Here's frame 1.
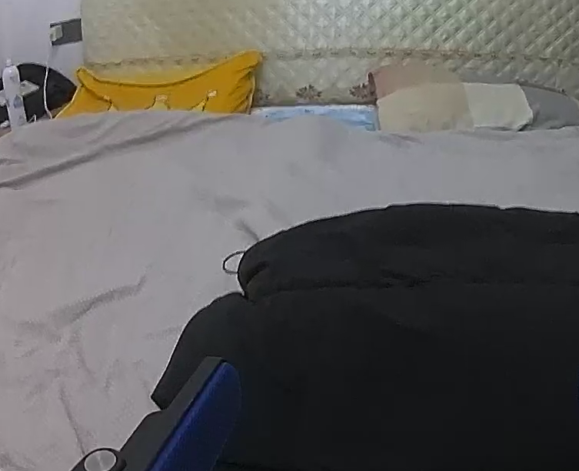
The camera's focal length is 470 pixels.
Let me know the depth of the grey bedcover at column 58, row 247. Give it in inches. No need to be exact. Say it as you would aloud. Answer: twenty-eight inches
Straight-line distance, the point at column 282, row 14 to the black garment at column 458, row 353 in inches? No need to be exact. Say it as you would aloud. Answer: forty-eight inches
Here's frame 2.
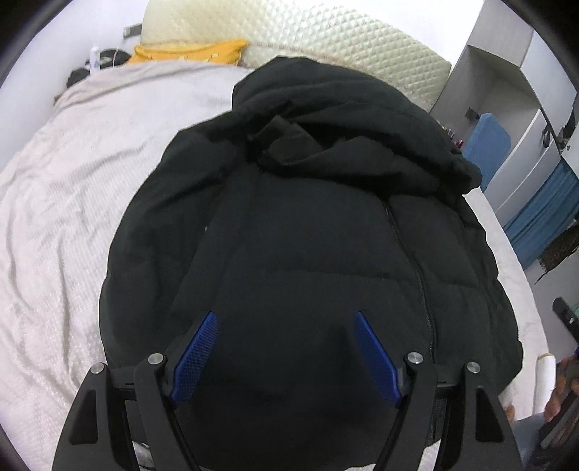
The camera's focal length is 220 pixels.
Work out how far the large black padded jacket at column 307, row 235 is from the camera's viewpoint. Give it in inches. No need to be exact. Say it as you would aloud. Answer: seven inches
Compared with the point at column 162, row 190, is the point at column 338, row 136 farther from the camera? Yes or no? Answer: yes
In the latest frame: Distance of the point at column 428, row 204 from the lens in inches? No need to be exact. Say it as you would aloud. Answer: eleven inches
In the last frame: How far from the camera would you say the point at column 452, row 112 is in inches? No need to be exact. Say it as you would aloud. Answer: thirty-seven inches
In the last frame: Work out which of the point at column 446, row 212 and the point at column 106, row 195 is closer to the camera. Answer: the point at column 106, row 195
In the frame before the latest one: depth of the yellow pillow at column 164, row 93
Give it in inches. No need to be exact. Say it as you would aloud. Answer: forty-nine inches
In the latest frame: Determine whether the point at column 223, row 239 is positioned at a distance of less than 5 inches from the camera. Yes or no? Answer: no
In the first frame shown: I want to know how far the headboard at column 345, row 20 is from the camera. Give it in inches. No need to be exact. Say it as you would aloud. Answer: fifty inches
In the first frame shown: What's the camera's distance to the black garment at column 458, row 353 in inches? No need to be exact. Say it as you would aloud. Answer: twelve inches
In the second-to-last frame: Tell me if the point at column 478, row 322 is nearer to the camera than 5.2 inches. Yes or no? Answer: no
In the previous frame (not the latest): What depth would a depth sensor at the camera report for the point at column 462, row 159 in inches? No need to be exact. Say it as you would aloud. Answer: thirty-six inches
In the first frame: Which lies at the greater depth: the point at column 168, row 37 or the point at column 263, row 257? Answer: the point at column 168, row 37
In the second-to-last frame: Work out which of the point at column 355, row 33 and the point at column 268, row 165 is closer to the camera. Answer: the point at column 268, row 165
